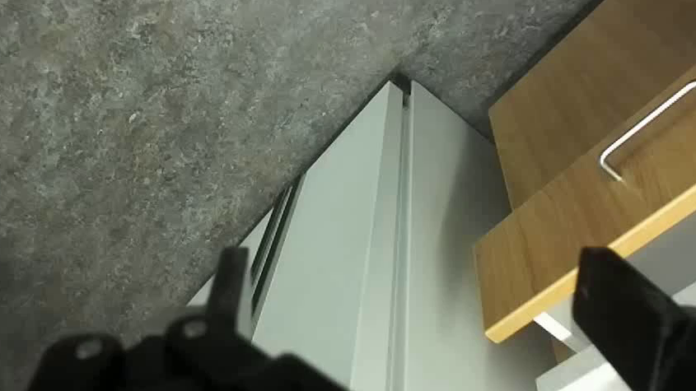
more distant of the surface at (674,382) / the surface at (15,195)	the surface at (15,195)
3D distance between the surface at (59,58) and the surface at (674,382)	1.57 metres
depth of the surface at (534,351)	0.81 metres
